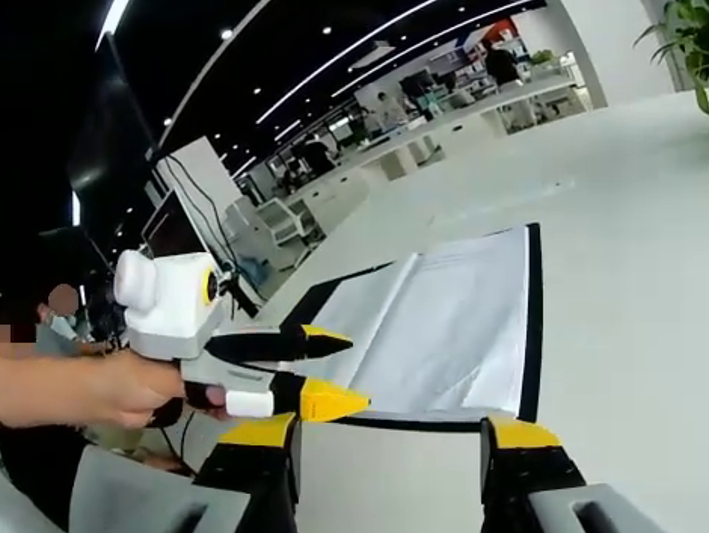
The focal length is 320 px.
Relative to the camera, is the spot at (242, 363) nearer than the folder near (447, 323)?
Yep
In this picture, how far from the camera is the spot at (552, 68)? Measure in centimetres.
318.9 cm
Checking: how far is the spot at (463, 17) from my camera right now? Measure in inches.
181.2 in
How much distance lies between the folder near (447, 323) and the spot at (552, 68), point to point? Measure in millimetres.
4838 mm
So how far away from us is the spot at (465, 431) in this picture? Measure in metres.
0.216 m
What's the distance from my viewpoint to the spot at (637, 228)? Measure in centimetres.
26.4 cm
